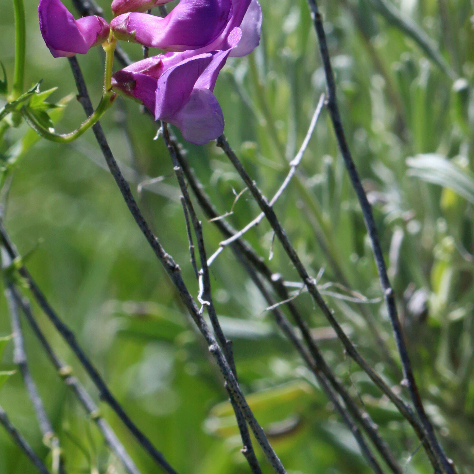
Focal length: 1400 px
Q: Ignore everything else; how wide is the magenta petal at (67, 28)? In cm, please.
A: 1.0 cm
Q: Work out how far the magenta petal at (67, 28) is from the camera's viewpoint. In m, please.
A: 0.213 m
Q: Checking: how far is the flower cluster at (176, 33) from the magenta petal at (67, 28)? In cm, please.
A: 1.7 cm
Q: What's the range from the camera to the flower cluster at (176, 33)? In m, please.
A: 0.210 m
